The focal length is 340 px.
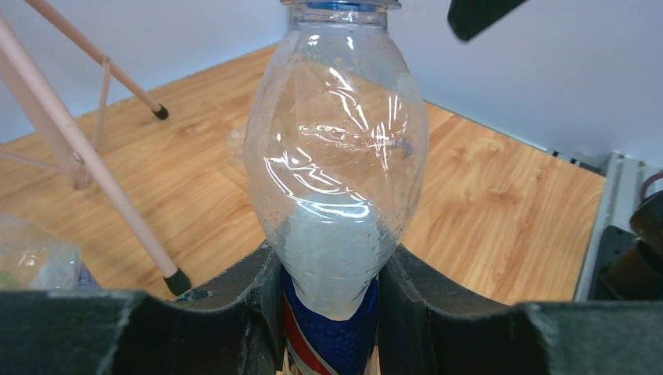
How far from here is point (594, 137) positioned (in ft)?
1.93

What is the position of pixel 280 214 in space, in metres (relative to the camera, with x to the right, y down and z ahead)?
(-0.014, 0.006, 0.083)

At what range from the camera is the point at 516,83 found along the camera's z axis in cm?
61.9

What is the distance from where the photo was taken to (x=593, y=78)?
0.55 meters

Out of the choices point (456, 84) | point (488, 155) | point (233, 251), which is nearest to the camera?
point (233, 251)

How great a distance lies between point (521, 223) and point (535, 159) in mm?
162

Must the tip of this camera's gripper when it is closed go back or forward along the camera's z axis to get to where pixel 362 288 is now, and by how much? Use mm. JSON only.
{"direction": "back", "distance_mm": 59}

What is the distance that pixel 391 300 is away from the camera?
9.4 cm

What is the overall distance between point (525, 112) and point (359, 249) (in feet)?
2.21

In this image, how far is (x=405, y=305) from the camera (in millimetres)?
82

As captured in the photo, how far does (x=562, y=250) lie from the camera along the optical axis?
1.358 ft

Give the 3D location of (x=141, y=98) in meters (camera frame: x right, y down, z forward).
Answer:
(-0.280, -0.133, 0.480)

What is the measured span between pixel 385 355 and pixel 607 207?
522 millimetres

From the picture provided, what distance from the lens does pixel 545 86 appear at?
59.2 centimetres

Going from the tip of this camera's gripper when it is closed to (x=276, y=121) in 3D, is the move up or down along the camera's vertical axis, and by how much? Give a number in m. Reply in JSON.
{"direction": "up", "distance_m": 0.035}

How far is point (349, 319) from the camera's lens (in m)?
0.09

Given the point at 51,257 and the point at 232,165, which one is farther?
the point at 232,165

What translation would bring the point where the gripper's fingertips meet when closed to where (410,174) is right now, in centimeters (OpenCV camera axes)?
(2.0, -2.2, -6.1)

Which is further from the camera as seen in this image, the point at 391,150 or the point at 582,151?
the point at 582,151

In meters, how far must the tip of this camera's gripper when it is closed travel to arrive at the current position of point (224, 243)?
0.27

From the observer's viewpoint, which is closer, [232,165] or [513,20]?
[232,165]

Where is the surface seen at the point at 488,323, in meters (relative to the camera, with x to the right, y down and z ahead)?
(0.020, 0.017, 0.044)

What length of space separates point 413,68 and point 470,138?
23.8cm

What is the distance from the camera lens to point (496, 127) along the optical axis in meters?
0.68

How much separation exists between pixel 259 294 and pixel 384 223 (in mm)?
34

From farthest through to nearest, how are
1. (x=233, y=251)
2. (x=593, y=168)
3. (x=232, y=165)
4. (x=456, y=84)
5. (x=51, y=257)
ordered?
(x=456, y=84) → (x=593, y=168) → (x=232, y=165) → (x=233, y=251) → (x=51, y=257)

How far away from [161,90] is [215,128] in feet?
0.54
